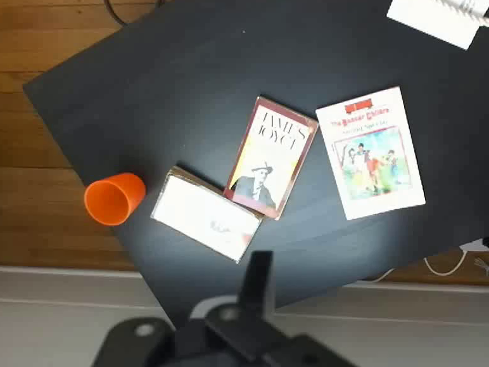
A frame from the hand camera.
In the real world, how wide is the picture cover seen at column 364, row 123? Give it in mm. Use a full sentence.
The real-world width of the picture cover seen at column 364, row 123 is close to 135 millimetres.
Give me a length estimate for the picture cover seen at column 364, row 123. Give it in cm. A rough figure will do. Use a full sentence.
Lengthwise, the picture cover seen at column 364, row 123 comes in at around 19 centimetres.
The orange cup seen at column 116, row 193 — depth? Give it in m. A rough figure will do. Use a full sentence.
The depth of the orange cup seen at column 116, row 193 is 0.82 metres.
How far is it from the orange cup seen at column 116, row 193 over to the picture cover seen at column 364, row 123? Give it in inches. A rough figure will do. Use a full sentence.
As the crow flies, the orange cup seen at column 116, row 193 to the picture cover seen at column 364, row 123 is 18 inches.
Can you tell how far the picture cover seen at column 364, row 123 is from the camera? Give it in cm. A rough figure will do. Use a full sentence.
The range from the camera to the picture cover seen at column 364, row 123 is 73 centimetres.
